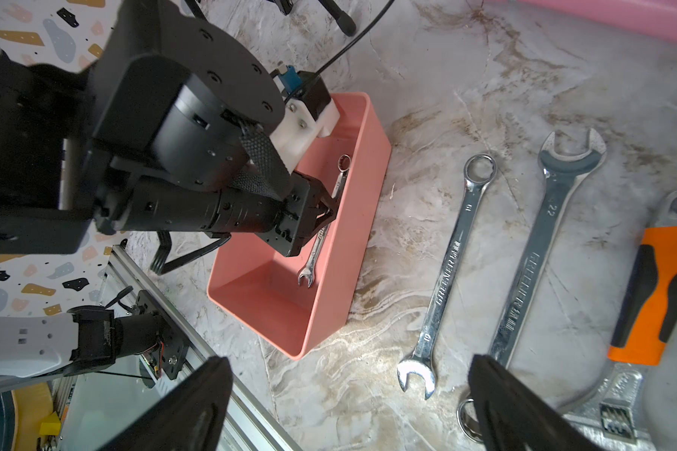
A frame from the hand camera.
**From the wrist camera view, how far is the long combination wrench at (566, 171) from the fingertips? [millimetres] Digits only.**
231

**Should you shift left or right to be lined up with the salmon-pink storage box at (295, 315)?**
left

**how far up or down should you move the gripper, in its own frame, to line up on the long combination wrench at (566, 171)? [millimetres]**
31 up

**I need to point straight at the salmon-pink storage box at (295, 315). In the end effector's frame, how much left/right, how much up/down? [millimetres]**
71 left / 143 down

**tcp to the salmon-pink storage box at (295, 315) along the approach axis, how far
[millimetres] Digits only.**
167

